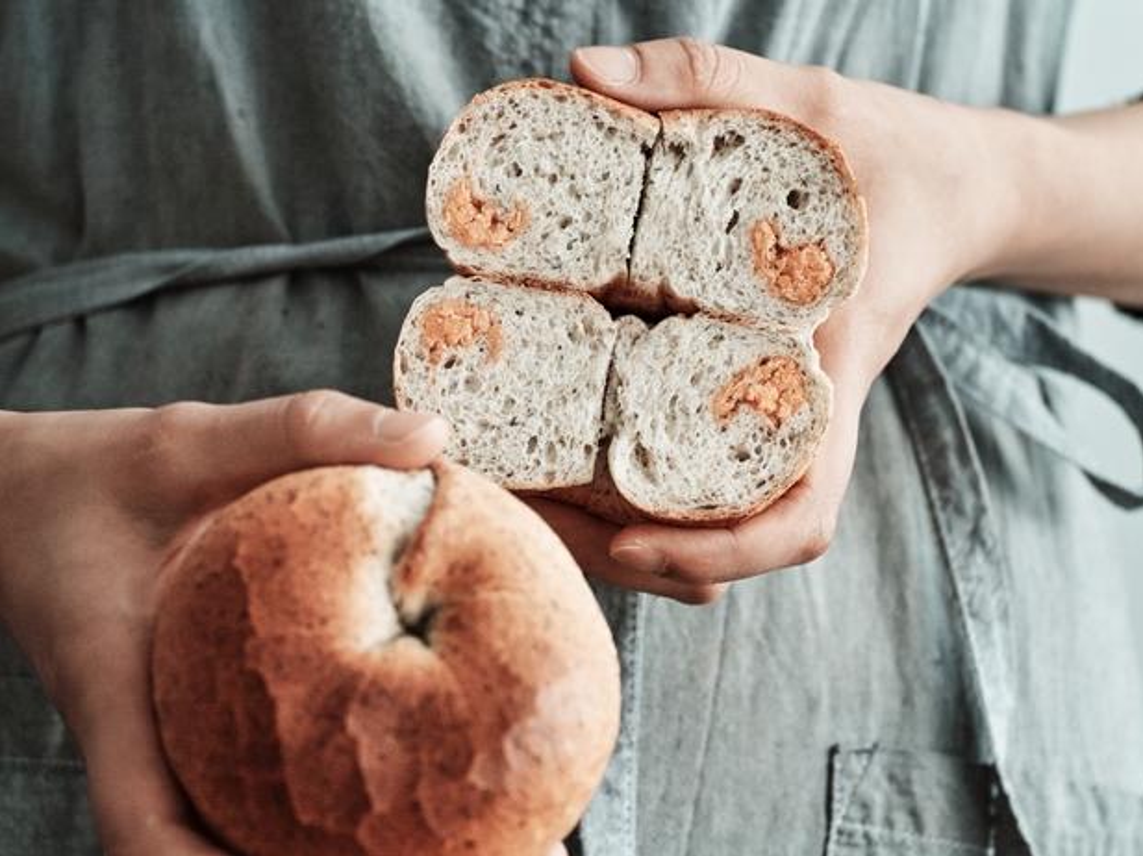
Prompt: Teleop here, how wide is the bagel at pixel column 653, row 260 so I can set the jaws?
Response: ~9.4 centimetres

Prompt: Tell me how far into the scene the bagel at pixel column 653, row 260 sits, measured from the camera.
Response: ~62.5 centimetres

